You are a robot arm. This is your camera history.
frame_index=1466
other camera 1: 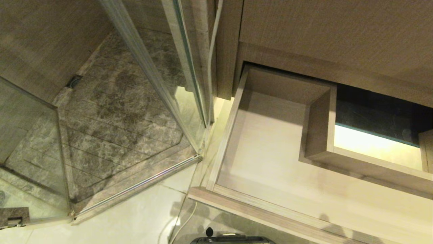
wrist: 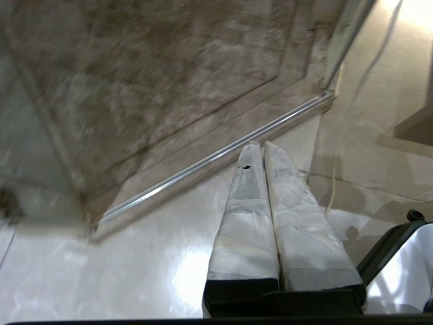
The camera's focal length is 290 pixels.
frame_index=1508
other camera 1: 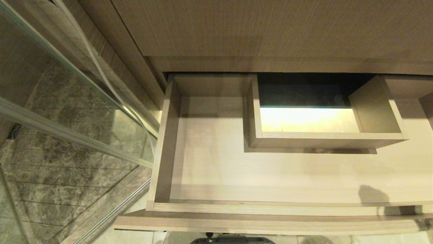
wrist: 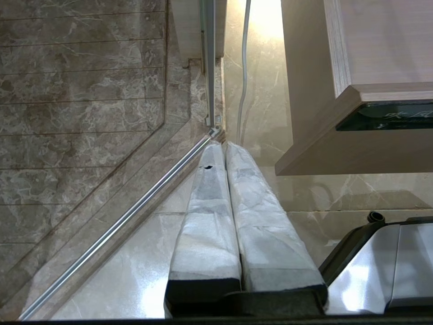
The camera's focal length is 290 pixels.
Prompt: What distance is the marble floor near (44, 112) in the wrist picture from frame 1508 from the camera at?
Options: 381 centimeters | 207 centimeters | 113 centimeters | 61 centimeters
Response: 61 centimeters

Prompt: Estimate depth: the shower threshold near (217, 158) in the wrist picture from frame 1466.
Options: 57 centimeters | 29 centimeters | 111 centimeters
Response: 57 centimeters

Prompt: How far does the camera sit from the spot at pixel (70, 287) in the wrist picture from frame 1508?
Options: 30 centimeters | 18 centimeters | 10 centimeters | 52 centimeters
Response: 52 centimeters

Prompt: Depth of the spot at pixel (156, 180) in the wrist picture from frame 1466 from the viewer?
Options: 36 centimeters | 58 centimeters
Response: 58 centimeters

